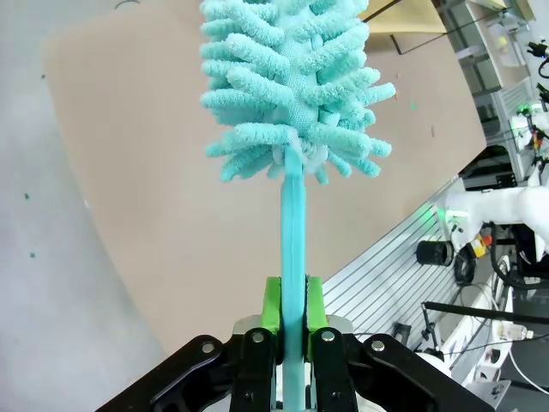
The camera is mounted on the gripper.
Give a pixel on a turquoise duster, and its distance along the optical axis in metres. Write not visible for anything that's not in the picture. -> (292, 103), 0.10 metres
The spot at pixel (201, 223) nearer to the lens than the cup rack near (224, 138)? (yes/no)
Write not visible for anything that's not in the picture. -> not visible
What is the distance between the camera and the spot at pixel (125, 87)? A rough figure will do. Reply in plain English. -> In this image, the depth of the spot at pixel (125, 87) is roughly 0.42 metres.
